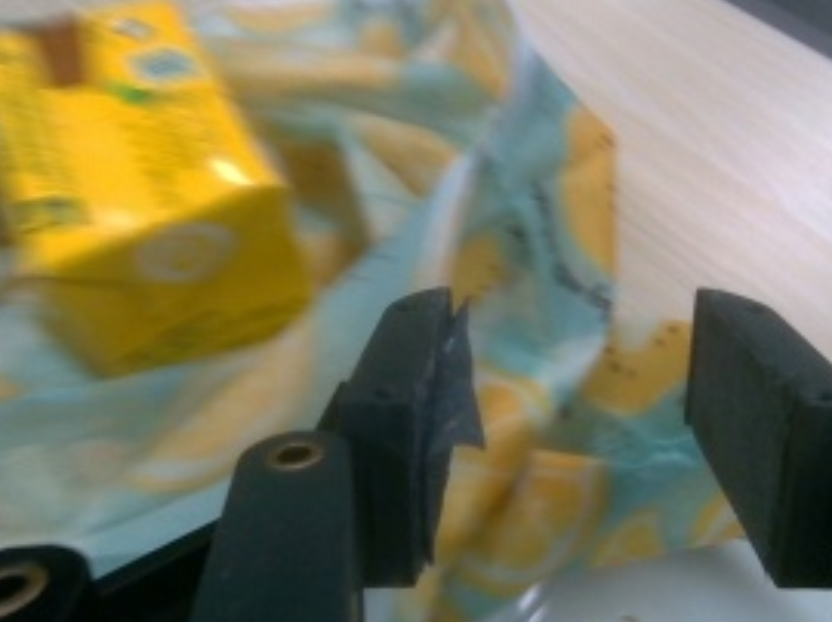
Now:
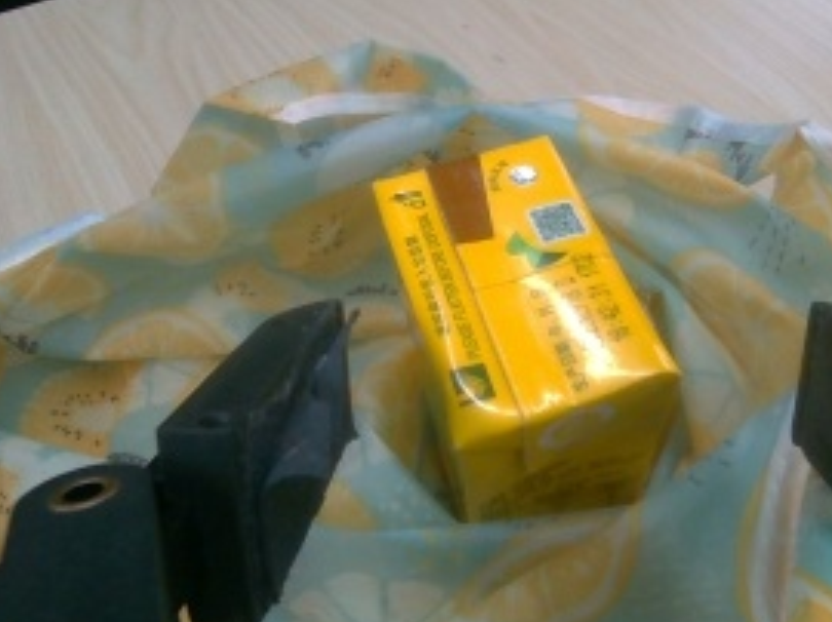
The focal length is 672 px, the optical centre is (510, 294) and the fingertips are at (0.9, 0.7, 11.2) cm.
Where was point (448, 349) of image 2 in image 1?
[16, 184]
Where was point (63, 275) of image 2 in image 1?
out of view
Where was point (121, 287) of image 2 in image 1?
out of view
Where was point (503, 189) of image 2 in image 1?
[103, 40]
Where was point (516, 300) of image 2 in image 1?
[103, 135]
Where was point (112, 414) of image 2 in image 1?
out of view
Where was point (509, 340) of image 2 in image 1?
[91, 170]
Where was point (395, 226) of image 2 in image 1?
out of view
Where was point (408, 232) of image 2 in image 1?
out of view
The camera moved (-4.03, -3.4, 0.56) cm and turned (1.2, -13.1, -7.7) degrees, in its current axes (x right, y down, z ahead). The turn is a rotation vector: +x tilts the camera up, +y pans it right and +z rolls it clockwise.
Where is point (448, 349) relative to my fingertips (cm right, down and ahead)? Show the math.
Match in image 1: (16, 184)
Lens distortion: small
Corrected for the turn = (16, 184) rotated by (-1.2, 13.1, 7.7) degrees = (238, 163)
Shift in x = 238 - 448 = -210 px
Pixels from centre = 238 - 510 = -272 px
Depth = (focal length · move right - pixels from centre · move ahead) / shift = (672 · (-4.03) - (-272) · 0.56) / (-210) = (-2708.16 - (-152.32)) / (-210) = -2555.84 / (-210) = 12.2 cm
Right of the camera = (x - centre x) · depth / focal length = (448 - 510) · 12.2 / 672 = -1.1 cm
Down from the camera = (y - centre y) · depth / focal length = (349 - 294) · 12.2 / 672 = 1.0 cm
Offset = (right, down, depth) - fingertips = (-1.1, 1.0, 12.2) - (0.9, 0.7, 11.2) = (-2.0, 0.3, 1.0) cm
Would closing now pinch that exact spot? maybe
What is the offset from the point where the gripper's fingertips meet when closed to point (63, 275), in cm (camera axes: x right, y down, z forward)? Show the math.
Match in image 1: out of view, so can't triangulate
Estimated depth ≈ 20.2 cm
Right of the camera ≈ -13.6 cm
Down from the camera ≈ -0.6 cm
Offset = (right, down, depth) - fingertips = (-13.6, -0.6, 20.2) - (0.9, 0.7, 11.2) = (-14.5, -1.3, 9.0) cm
Would closing now pinch that exact spot? no
